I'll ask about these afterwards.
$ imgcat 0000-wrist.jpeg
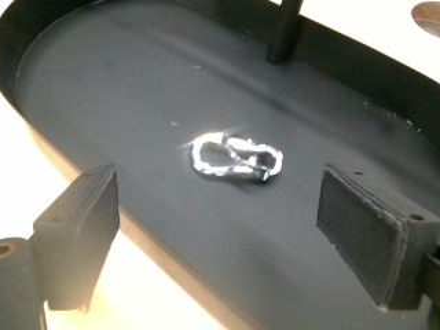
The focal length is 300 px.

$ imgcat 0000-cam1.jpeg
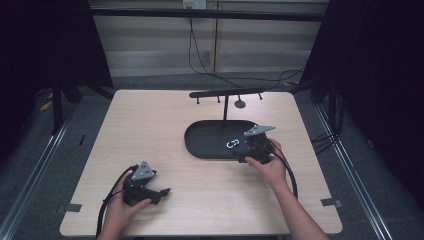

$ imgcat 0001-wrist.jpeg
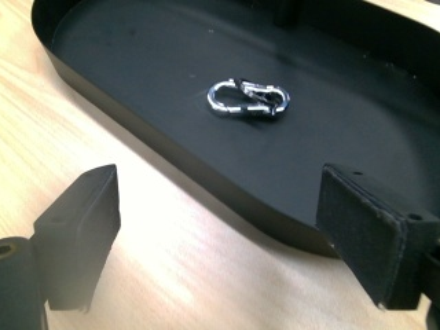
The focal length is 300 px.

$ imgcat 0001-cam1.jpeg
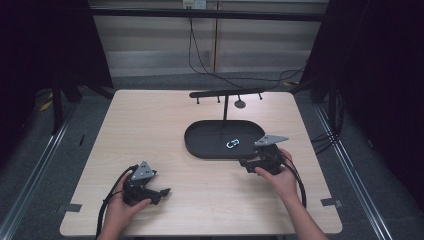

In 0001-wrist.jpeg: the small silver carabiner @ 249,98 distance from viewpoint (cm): 19.0
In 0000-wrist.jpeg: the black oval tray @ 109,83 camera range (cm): 18.7
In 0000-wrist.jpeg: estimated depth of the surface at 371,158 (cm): 17.5
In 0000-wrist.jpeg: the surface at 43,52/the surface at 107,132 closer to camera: surface at 107,132
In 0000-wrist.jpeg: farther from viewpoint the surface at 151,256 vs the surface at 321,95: surface at 321,95
